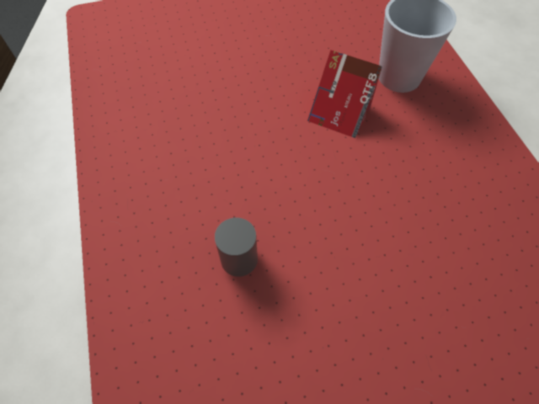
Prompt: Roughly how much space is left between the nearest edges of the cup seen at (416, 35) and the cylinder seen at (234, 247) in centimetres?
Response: 22.6 centimeters

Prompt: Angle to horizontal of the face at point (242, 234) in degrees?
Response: 0°

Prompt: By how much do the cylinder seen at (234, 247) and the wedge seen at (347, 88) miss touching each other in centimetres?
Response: 14.9 centimeters

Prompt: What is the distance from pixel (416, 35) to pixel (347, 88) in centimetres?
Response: 7.6 centimeters

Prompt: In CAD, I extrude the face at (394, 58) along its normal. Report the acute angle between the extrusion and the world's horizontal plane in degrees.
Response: 7°

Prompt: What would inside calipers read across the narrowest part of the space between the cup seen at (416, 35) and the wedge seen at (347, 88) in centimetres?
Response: 2.7 centimeters

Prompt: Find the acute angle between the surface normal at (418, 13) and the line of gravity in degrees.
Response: 82°

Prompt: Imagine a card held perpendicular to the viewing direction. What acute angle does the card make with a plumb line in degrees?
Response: 60°

